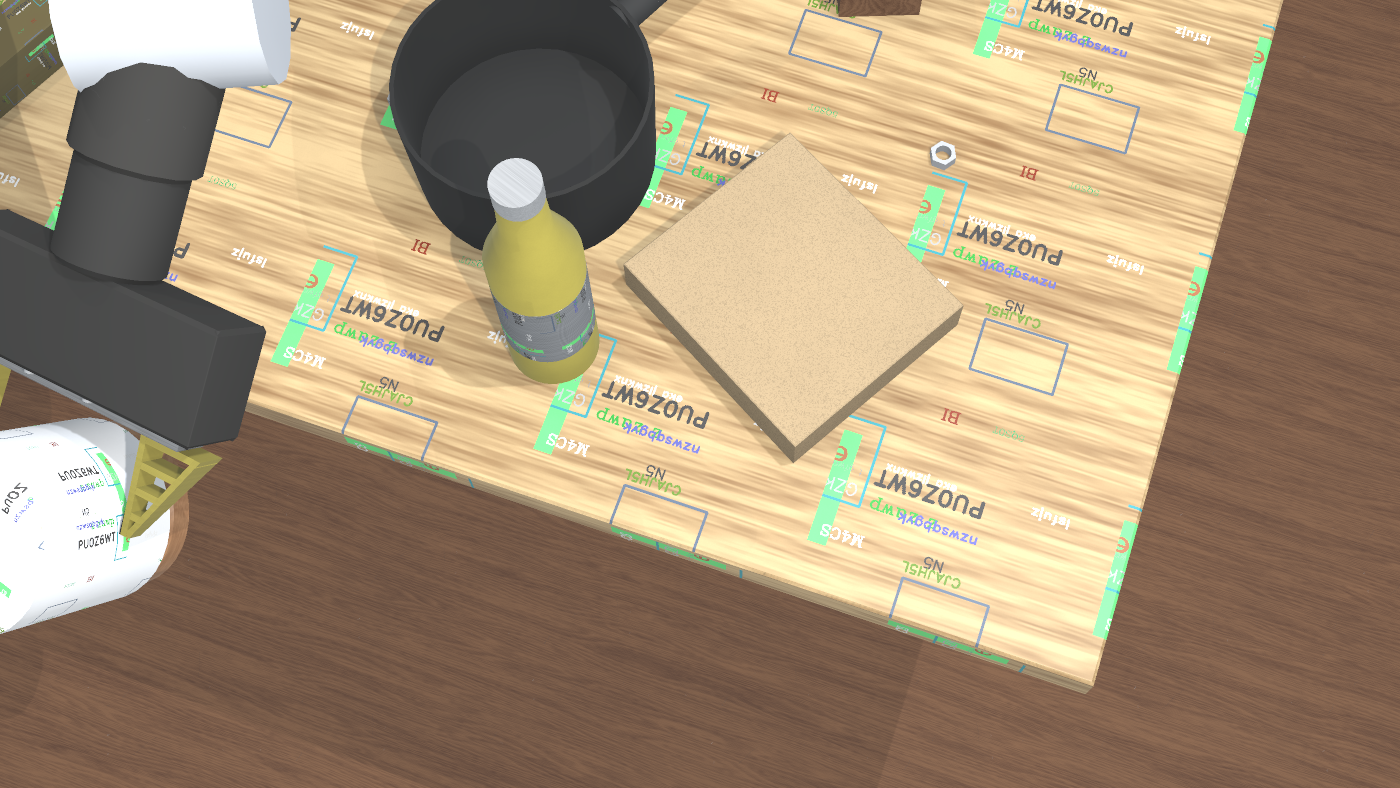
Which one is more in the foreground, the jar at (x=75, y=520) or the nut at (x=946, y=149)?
the jar

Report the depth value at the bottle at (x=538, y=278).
~102.5 cm

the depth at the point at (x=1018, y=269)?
~119.2 cm

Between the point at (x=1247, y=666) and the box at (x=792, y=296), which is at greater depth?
the point at (x=1247, y=666)

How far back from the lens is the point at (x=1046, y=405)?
~115.8 cm

